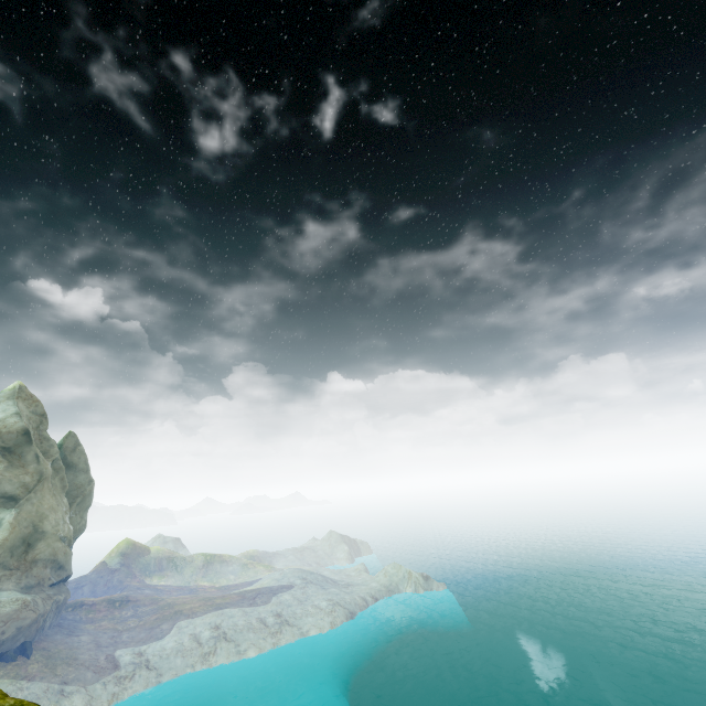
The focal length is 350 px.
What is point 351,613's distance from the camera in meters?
47.6

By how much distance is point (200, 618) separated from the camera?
42.3 m

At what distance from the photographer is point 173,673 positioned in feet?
116

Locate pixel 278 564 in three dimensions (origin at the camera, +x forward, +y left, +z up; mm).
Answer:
(77812, 16414, -46566)

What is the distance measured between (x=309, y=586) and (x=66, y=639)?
2930cm

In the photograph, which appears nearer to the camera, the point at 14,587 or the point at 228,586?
the point at 14,587

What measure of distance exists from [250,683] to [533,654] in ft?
146

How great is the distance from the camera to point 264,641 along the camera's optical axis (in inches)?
1597

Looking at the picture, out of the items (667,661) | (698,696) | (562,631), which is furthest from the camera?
(562,631)

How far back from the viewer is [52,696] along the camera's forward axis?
29.9 m

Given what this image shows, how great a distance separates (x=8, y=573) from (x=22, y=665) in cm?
923

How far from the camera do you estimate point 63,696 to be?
30297 millimetres

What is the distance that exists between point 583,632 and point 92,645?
72.4 m

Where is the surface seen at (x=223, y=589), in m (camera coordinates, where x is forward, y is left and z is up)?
(58.22, 21.38, -39.02)

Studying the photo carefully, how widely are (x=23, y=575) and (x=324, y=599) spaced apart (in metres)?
34.9

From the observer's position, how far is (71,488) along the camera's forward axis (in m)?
53.3

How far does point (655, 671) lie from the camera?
46719 millimetres

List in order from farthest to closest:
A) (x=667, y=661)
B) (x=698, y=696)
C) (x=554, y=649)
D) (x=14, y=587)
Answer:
(x=554, y=649)
(x=667, y=661)
(x=698, y=696)
(x=14, y=587)

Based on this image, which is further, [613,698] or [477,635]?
[477,635]

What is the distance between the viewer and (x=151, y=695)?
108ft

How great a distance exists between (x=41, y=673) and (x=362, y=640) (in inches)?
1318

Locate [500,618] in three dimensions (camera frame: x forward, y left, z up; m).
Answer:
(69.00, -28.79, -51.86)
